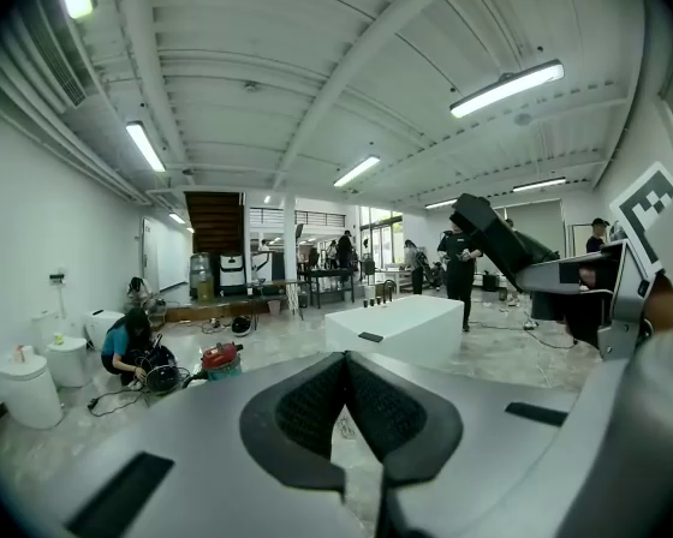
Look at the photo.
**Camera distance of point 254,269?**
3.97m

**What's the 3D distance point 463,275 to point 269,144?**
3.30m

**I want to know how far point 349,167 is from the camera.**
3.12m

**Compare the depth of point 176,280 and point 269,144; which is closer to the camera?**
point 269,144

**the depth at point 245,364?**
1.77m

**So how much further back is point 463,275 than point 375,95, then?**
0.63m

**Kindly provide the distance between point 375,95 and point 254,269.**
3.88m

